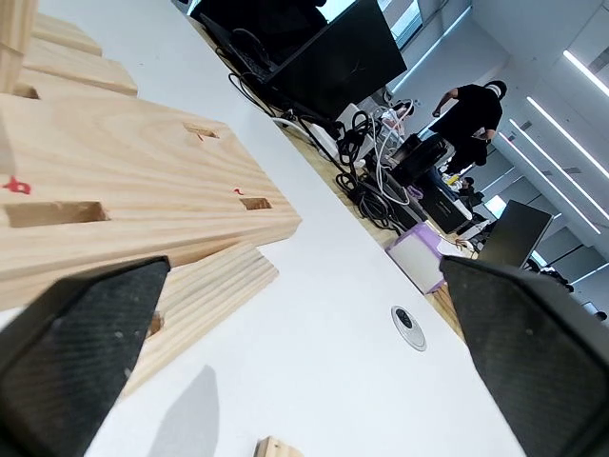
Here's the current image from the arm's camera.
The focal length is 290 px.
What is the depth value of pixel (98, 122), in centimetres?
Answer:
Around 18.7 cm
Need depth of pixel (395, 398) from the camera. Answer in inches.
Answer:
Around 9.7 in
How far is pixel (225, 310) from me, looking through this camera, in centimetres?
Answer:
Around 17.3 cm
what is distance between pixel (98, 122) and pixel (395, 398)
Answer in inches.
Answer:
Around 11.9 in
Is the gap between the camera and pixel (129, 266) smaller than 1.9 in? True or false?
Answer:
False
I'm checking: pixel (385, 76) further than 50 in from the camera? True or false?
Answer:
False
